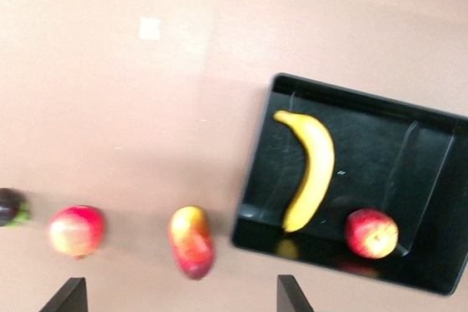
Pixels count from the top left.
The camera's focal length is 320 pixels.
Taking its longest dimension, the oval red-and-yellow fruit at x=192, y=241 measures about 11.7 cm.
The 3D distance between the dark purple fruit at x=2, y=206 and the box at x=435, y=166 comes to 69.1 cm.
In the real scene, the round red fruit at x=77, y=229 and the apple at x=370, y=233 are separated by 44.1 cm, point to point.
